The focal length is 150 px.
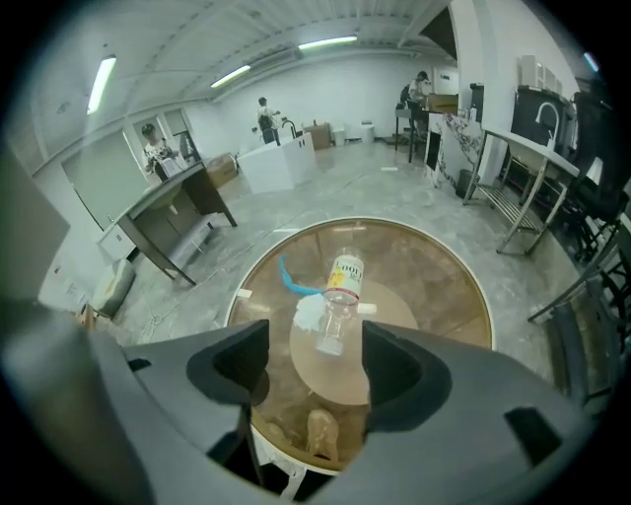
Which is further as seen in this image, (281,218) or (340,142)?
(340,142)

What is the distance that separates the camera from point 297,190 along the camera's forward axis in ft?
5.64

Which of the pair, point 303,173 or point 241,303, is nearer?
point 241,303

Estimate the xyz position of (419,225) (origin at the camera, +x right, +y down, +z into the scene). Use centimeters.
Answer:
(77.0, -18.3, 94.5)

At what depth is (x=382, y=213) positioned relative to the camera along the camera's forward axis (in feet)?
3.65

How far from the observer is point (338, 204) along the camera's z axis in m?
1.32

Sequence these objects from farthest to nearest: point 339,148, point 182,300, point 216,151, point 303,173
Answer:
1. point 216,151
2. point 339,148
3. point 303,173
4. point 182,300

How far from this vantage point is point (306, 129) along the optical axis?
10.104ft

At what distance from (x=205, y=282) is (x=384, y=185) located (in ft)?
6.22

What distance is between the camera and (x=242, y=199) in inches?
76.37

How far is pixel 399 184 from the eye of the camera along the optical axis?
1396 millimetres

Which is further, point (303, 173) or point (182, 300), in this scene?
point (303, 173)

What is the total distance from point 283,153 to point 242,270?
1.37 meters

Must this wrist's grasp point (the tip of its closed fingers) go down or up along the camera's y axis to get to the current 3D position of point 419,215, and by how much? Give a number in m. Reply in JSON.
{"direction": "up", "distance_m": 0.329}

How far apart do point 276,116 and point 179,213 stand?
4.14 metres

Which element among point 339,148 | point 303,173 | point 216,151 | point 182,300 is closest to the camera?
point 182,300

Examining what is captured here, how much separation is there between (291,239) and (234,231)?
1197mm

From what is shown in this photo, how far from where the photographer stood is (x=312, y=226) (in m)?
0.46

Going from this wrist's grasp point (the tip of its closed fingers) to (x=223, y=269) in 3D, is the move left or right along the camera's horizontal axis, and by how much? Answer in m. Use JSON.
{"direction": "left", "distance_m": 0.690}

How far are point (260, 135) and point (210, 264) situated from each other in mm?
4679

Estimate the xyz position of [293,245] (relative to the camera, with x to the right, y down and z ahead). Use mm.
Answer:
(-64, -16, 451)

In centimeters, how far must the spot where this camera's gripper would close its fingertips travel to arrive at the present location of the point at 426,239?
38.4

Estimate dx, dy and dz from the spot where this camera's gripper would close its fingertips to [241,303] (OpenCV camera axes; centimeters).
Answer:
(-17.2, 7.7, 22.4)

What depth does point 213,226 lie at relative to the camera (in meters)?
1.59

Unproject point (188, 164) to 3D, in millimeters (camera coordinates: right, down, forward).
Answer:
(-3604, -2478, 3144)

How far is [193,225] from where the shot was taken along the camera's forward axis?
1276 millimetres

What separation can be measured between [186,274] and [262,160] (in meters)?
1.50
